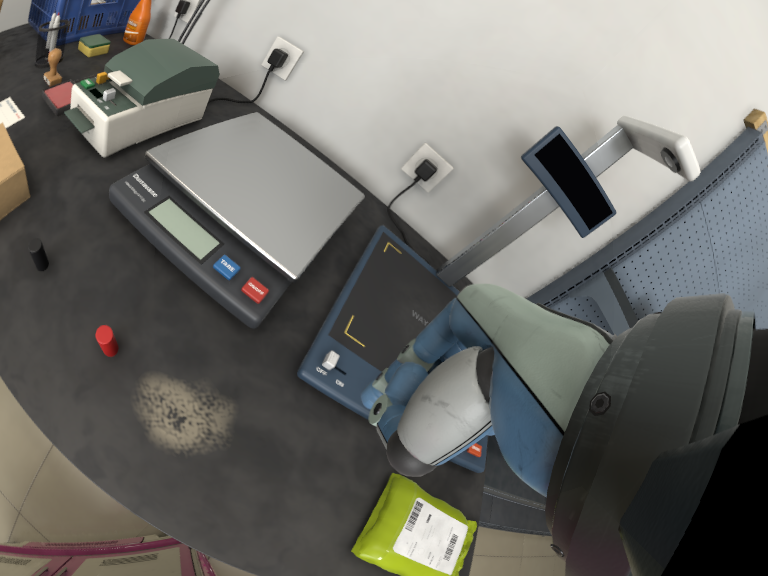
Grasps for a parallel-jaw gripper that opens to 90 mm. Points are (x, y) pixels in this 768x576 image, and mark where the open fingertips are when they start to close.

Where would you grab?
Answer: [[28, 269], [54, 252]]

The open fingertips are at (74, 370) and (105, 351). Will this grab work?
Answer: No

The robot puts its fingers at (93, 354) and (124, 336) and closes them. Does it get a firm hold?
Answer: Yes

